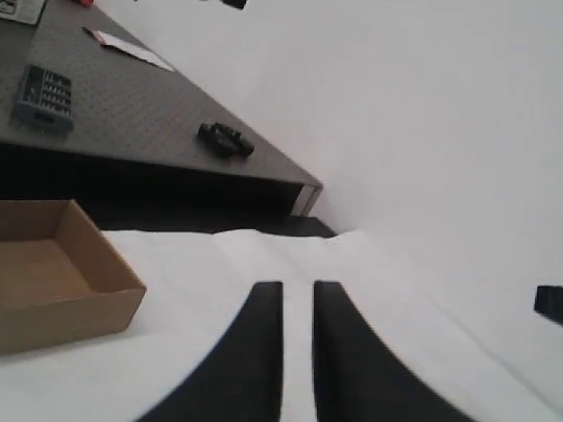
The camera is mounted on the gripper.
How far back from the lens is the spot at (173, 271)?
About 0.603 meters.

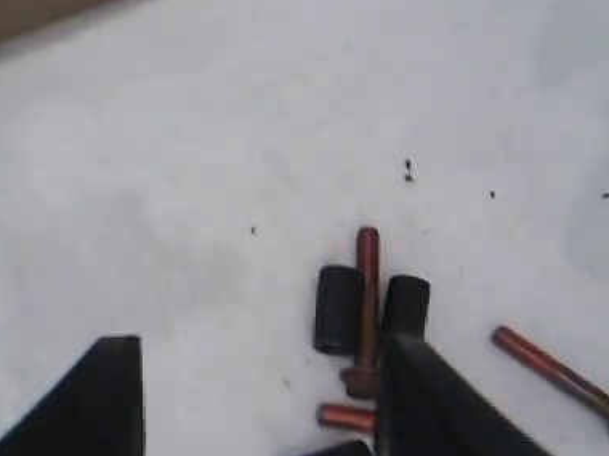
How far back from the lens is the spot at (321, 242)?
About 0.340 meters.

